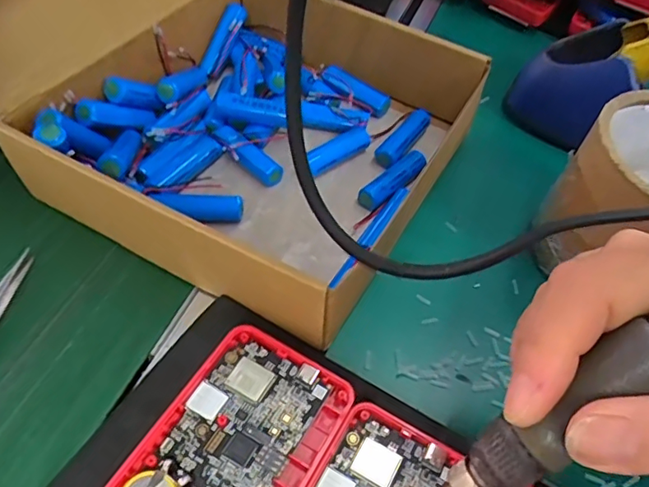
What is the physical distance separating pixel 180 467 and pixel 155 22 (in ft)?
0.836

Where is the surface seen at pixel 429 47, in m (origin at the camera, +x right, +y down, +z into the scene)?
(0.067, -0.124, 0.337)

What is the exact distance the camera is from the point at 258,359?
23.9 cm

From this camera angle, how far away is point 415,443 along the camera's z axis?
0.728 ft

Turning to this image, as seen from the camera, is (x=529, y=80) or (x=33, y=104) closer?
(x=33, y=104)

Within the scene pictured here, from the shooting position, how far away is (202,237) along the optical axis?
0.234 metres

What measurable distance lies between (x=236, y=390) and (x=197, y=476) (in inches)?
1.39

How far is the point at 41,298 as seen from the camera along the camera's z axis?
0.276 metres

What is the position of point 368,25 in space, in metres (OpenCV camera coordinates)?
(0.029, -0.143, 0.352)

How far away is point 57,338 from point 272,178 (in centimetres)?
13.7

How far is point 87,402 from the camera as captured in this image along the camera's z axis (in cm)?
24.5

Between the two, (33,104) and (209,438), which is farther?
(33,104)

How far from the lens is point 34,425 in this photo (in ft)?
0.777

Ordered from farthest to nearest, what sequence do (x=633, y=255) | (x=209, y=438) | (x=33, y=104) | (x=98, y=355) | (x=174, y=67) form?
(x=174, y=67), (x=33, y=104), (x=98, y=355), (x=209, y=438), (x=633, y=255)

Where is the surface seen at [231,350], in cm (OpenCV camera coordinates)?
(-4.0, 4.6, 23.9)

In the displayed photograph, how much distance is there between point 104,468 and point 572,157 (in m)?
0.259

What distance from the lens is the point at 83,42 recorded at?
30.6cm

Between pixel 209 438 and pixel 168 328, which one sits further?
pixel 168 328

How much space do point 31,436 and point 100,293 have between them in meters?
0.071

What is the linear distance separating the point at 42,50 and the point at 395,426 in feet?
0.846

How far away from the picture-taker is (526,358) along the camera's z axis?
14.2 cm

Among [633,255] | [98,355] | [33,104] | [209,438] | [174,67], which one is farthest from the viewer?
[174,67]

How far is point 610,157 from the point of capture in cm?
23.7
